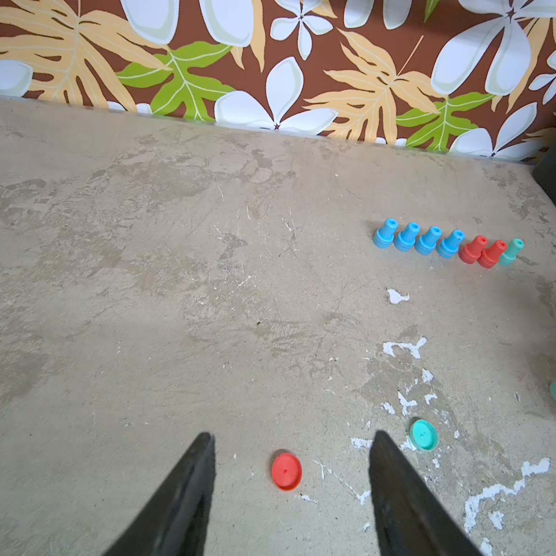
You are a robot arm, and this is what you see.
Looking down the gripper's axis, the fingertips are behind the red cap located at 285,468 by 10.9 cm.
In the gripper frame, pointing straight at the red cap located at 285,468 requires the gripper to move down.
